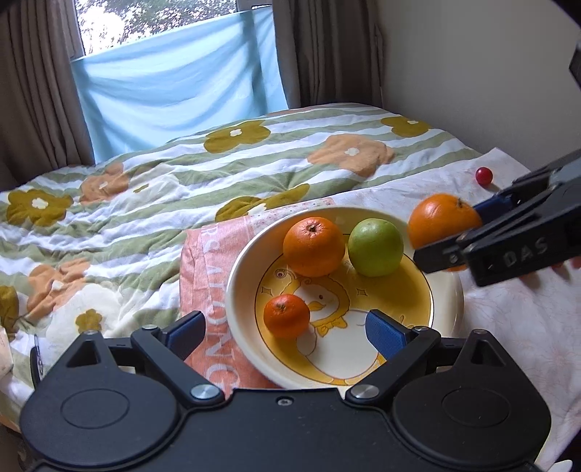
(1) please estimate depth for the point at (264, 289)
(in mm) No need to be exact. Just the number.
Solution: 249
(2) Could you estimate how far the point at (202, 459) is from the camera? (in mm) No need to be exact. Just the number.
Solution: 40
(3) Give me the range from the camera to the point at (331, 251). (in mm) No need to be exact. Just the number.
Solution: 232
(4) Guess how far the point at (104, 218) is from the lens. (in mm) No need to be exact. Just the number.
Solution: 741
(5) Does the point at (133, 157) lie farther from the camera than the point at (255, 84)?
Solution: no
